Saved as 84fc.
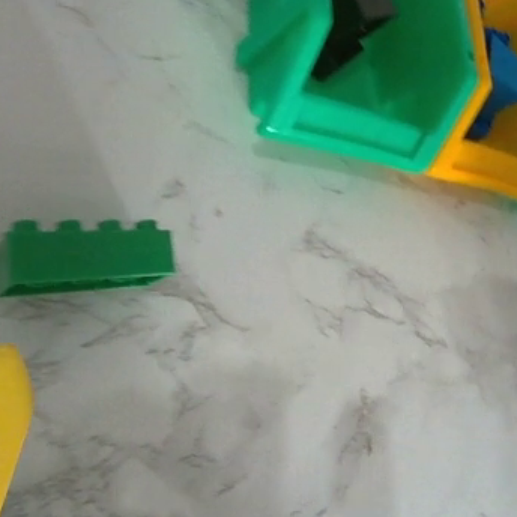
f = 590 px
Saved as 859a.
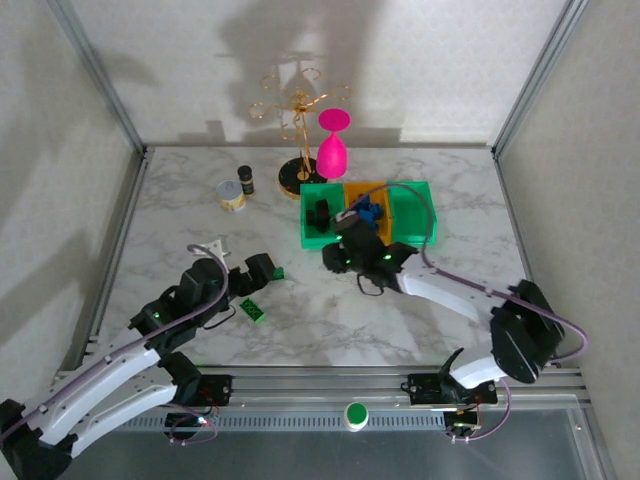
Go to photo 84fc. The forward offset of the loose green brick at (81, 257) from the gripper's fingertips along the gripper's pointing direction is 11 cm.
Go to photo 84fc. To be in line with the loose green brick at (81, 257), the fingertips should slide 9 cm left.
